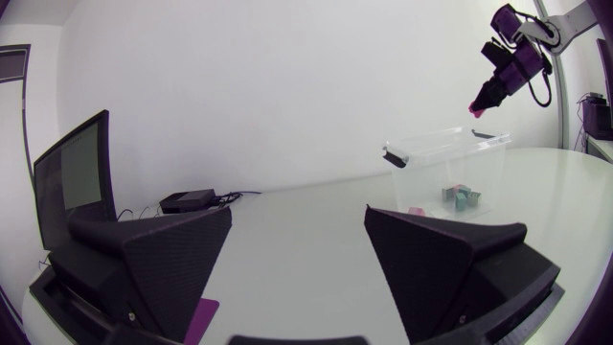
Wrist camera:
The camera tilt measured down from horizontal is 16°.
